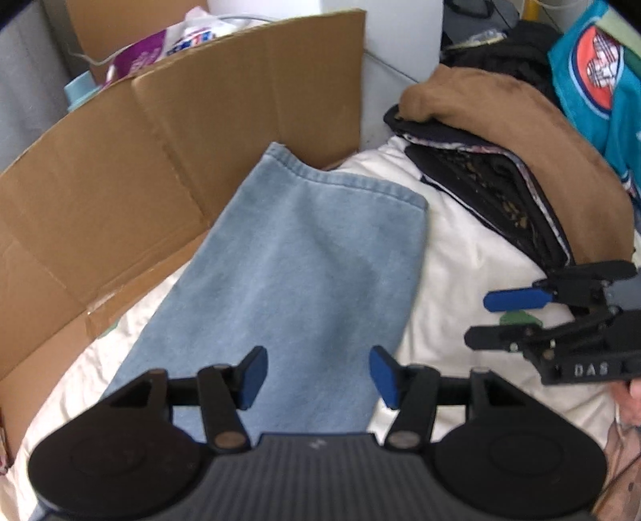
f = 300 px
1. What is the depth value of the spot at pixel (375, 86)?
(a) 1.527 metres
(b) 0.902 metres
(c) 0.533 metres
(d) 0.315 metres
(d) 0.315 metres
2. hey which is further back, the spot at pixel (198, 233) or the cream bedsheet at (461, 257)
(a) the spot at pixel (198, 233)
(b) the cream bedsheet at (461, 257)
(a) the spot at pixel (198, 233)
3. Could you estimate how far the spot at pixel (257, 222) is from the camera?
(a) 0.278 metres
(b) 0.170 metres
(a) 0.278 metres
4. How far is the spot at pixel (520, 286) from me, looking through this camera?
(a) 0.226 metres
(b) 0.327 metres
(a) 0.226 metres
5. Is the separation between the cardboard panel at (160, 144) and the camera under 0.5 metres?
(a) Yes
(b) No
(a) Yes
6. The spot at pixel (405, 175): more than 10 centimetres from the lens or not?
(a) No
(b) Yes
(b) Yes
